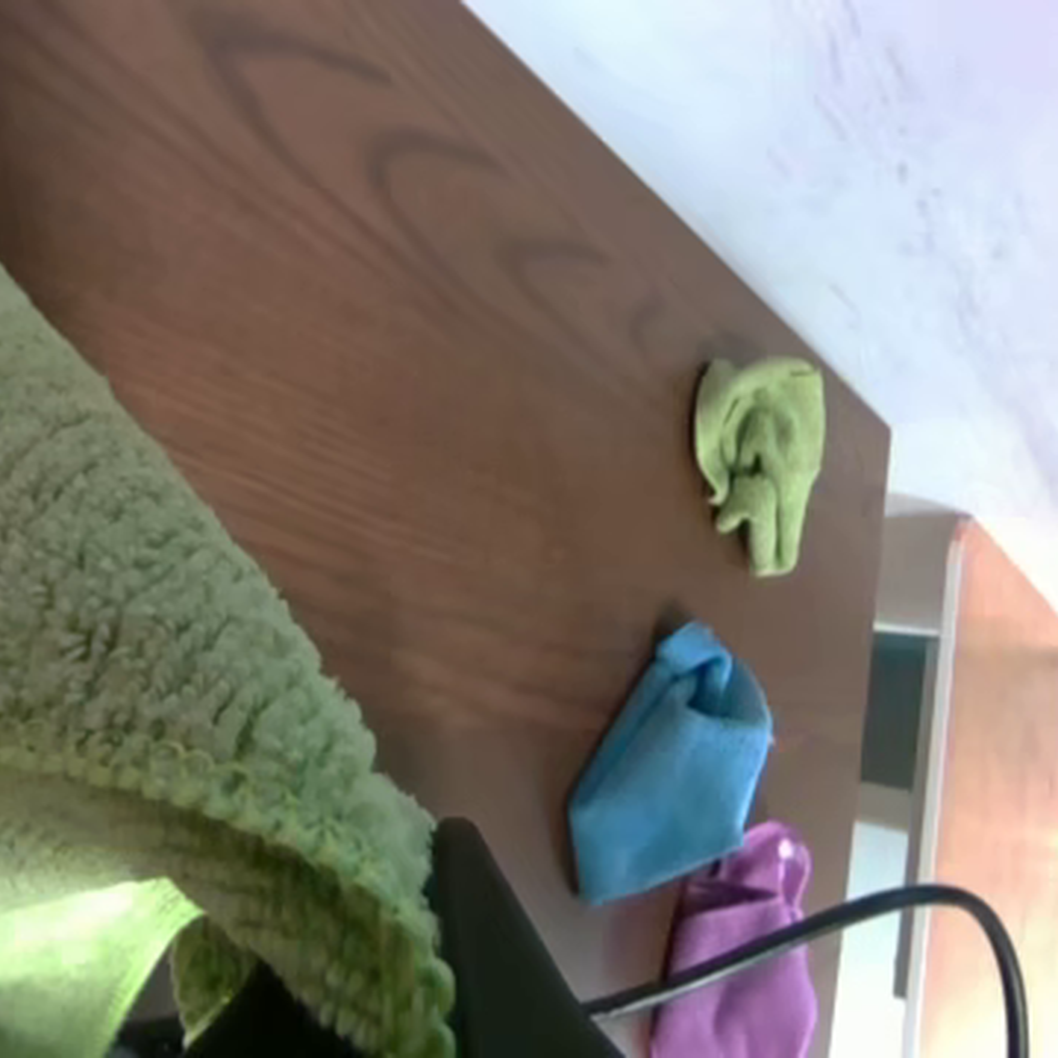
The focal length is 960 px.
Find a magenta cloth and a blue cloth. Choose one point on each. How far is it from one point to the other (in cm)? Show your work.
Magenta cloth: pixel (747, 1015), depth ≈ 63.6 cm
Blue cloth: pixel (668, 780), depth ≈ 55.1 cm
Difference across the image ≈ 19.7 cm
Depth difference = 63.6 - 55.1 = 8.5 cm
Straight-line distance = √(difference across the image² + depth difference²) = √(19.7² + 8.5²) = 21.5 cm
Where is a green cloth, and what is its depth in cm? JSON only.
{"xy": [759, 427], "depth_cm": 66.7}
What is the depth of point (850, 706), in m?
0.949
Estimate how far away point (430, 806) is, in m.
0.472
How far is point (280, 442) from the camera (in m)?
0.395
